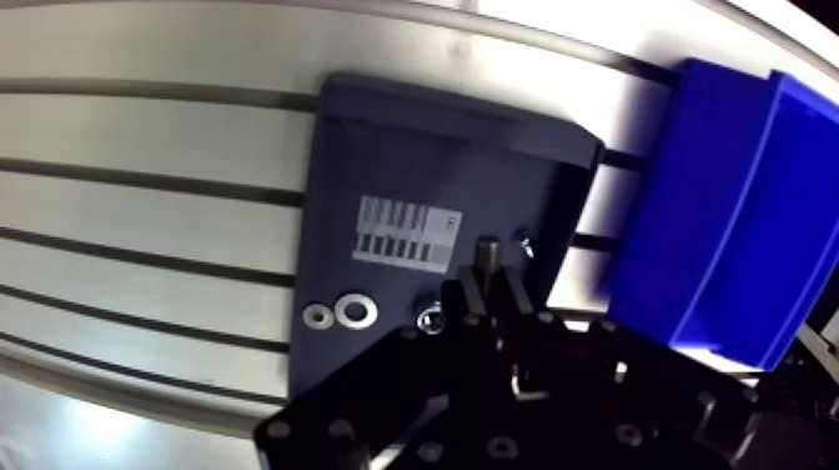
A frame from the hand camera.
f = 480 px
[request] Getting the blue bin @ [724, 213] to the white barcode label means moving it which way on screen, right or left?
[reply] left
[request] Horizontally, relative to the blue bin @ [724, 213], is the dark tray @ [412, 164] left or right in the picture?
[reply] left
